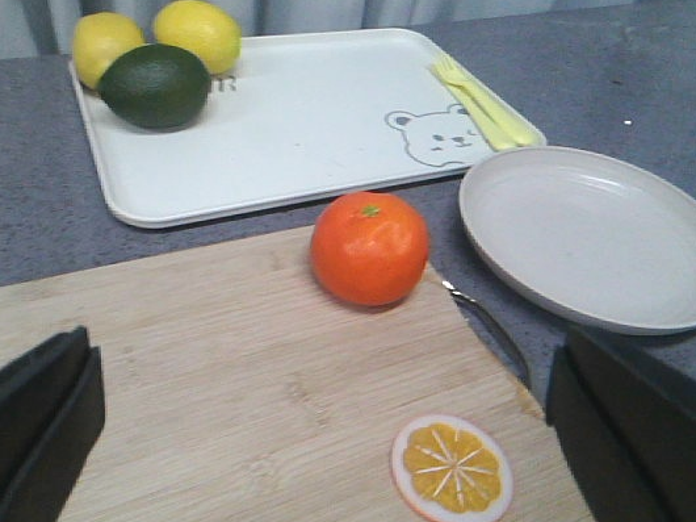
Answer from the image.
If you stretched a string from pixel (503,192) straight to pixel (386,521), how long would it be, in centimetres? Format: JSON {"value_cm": 29.7}
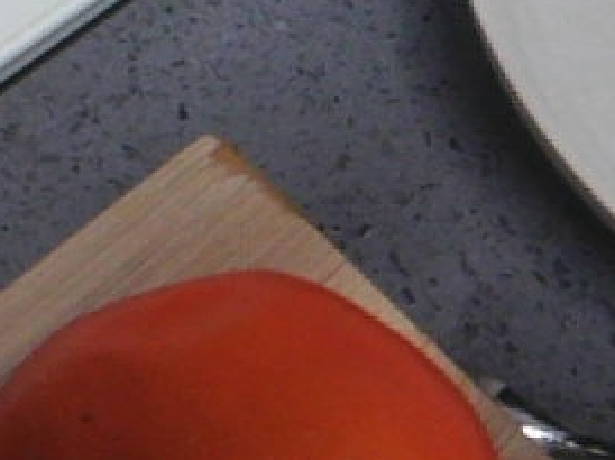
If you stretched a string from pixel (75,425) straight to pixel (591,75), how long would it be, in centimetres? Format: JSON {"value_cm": 13.7}
